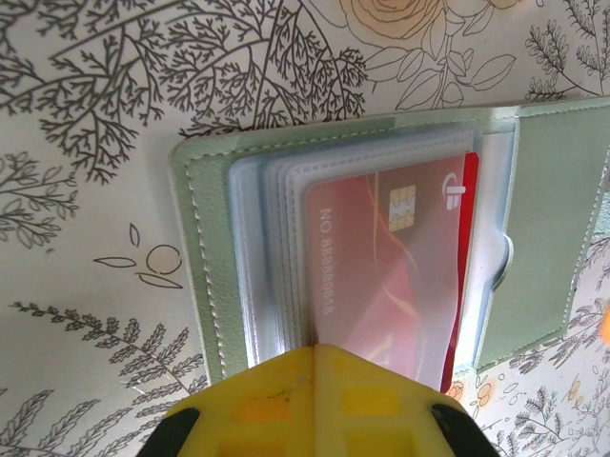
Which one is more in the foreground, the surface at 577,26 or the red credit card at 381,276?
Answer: the red credit card at 381,276
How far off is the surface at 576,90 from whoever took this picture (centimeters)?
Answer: 13.9 centimeters
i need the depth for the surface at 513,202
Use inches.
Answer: 5.2 inches
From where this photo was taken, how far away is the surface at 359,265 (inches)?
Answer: 3.6 inches
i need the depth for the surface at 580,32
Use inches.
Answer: 5.1 inches
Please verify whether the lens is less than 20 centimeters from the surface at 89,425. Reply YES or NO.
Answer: YES
